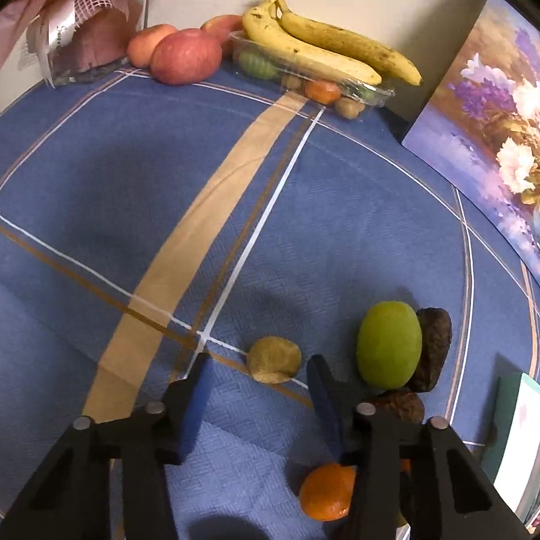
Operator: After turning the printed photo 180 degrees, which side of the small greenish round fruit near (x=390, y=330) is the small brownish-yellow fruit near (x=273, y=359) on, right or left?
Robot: Right.
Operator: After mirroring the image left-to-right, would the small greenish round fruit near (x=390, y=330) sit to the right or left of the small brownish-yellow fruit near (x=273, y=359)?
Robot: Left.
